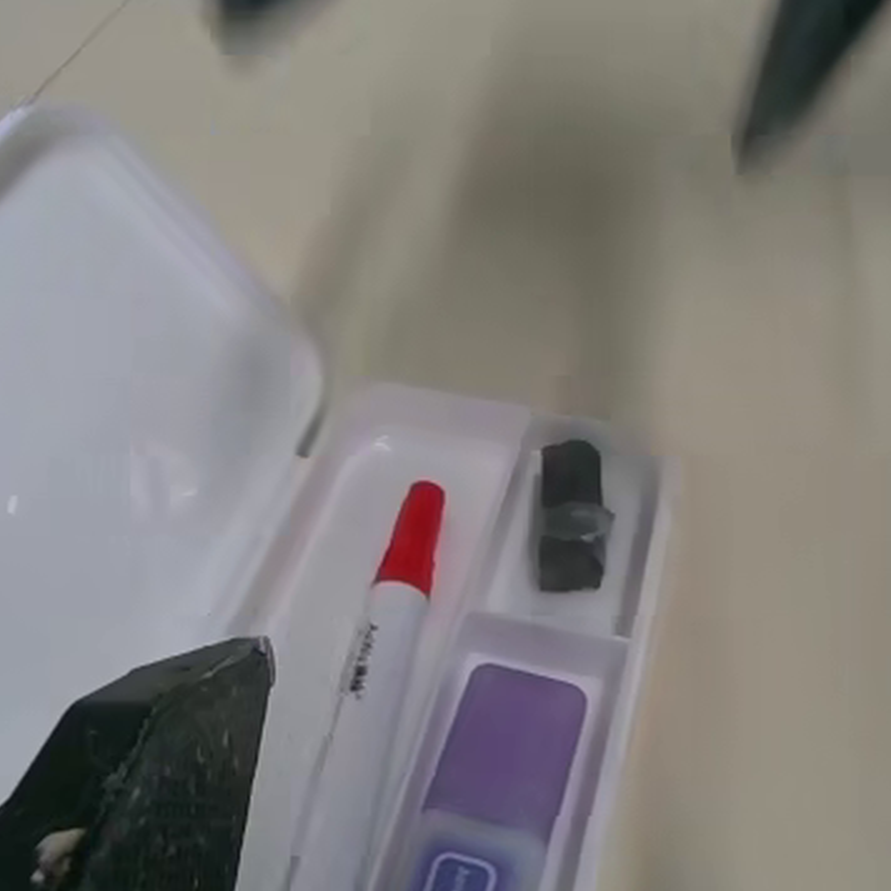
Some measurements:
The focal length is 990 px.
Input: How much is the width of the cap at (511, 744)?
Output: Around 2.5 cm across.
Input: How long would a straight line from the lid at (16, 439) to the cap at (511, 744) be?
Output: approx 11.3 cm
